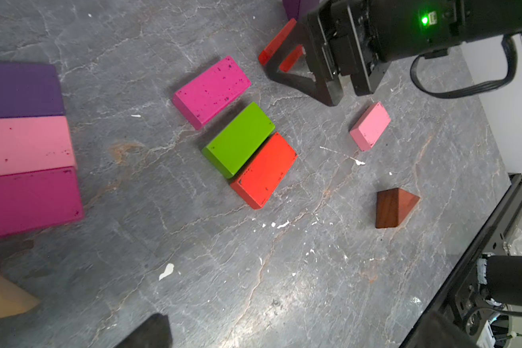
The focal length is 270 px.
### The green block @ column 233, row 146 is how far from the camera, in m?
0.211 m

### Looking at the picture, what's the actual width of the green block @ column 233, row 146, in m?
0.029 m

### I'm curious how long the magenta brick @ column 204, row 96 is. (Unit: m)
0.061 m

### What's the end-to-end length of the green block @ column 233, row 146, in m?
0.061 m

